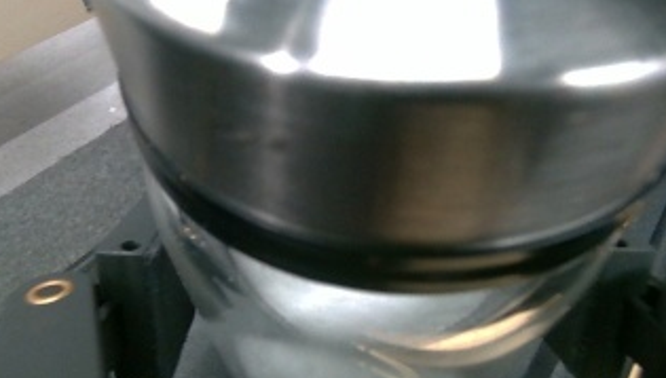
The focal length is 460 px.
**Question:** Say whether the spot at column 102, row 98 is located less than 1 m from the camera that shot this. Return a boolean.
**Answer:** False

**Question:** Say whether the spot at column 26, row 72 is located less than 3 m from the camera that shot this. Return a boolean.
**Answer:** True

**Question:** Say whether the spot at column 47, row 112 is located less than 2 m from the camera that shot this. Return a boolean.
**Answer:** True

